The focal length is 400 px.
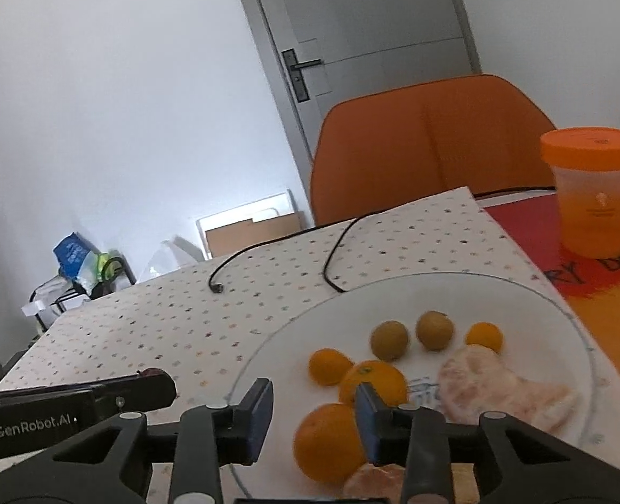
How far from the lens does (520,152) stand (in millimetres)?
619

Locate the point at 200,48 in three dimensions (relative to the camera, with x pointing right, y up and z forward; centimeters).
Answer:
(-46.8, 89.2, 153.2)

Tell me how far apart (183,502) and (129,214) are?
2.008 metres

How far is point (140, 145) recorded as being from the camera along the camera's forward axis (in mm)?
1708

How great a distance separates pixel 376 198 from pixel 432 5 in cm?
124.7

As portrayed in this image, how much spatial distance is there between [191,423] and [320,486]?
126mm

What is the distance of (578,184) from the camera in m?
0.283

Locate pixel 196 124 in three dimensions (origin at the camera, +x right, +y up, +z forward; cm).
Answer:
(-50.0, 57.4, 166.7)

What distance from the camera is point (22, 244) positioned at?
6.328 ft

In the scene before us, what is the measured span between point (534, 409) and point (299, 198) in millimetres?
1658

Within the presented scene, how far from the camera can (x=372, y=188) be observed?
681 mm

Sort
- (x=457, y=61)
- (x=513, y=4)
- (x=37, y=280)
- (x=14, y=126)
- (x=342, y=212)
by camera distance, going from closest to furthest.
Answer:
(x=342, y=212) < (x=513, y=4) < (x=457, y=61) < (x=14, y=126) < (x=37, y=280)

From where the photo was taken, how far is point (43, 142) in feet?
5.572

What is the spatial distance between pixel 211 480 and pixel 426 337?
0.214 metres

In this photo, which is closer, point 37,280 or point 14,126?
point 14,126

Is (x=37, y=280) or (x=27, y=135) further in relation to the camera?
(x=37, y=280)

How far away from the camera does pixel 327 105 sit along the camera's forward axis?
5.214ft

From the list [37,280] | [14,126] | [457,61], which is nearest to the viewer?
[457,61]

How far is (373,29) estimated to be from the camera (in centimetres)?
145.0

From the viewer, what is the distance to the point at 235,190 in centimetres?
177.2

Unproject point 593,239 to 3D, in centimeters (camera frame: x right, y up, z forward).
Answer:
(25.4, 1.8, 29.4)

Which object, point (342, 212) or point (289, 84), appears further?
point (289, 84)

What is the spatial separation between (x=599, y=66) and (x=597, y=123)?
0.162 m
